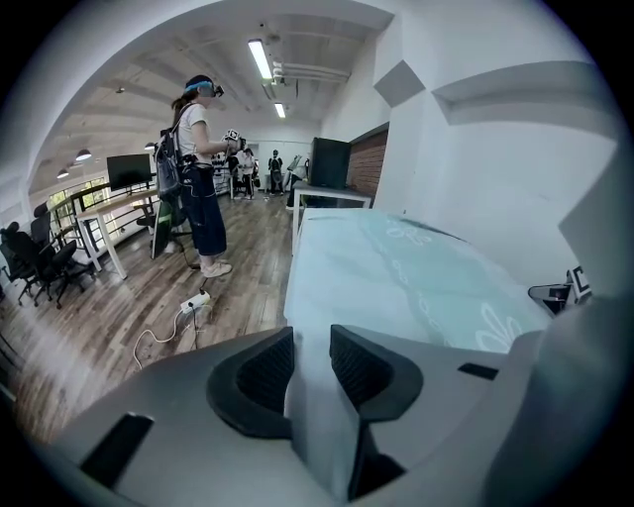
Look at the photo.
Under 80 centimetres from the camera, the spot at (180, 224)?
Nope.
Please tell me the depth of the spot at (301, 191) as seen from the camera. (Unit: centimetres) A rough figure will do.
As far as I can tell, the spot at (301, 191) is 135 centimetres from the camera.
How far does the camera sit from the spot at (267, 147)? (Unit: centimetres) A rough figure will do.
From the viewpoint of this photo, the spot at (267, 147) is 442 centimetres away.
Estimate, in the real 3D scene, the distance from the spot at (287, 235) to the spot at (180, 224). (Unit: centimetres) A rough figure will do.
The vector from the spot at (287, 235) to the spot at (180, 224) has a length of 145 centimetres.
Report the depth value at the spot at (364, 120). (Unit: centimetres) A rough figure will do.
Relative to the camera, the spot at (364, 120) sits at a depth of 136 centimetres.
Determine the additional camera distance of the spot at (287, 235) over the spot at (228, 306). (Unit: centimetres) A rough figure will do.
The camera's distance to the spot at (287, 235) is greater than its distance to the spot at (228, 306) by 122 centimetres.
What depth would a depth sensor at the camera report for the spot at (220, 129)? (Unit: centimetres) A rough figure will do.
The spot at (220, 129) lies at roughly 390 centimetres from the camera.
